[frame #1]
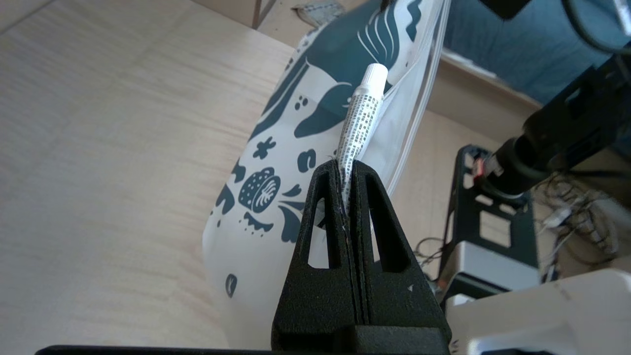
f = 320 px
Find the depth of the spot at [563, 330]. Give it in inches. about 11.2 inches
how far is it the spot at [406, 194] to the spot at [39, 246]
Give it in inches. about 49.3 inches
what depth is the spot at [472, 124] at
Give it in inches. about 64.1 inches
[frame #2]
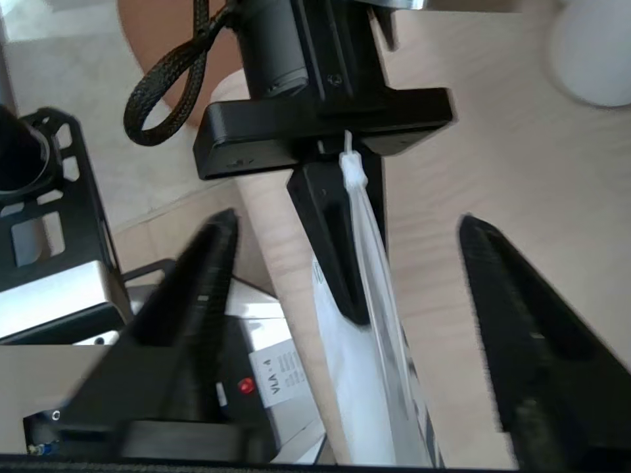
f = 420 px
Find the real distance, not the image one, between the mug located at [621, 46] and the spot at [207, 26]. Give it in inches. about 10.5 inches
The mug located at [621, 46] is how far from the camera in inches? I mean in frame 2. about 10.8 inches
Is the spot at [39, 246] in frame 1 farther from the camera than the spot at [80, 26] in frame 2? no
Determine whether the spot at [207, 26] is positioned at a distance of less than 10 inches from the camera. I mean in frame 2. yes
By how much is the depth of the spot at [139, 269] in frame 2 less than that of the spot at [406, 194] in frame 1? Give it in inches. 15.7 inches
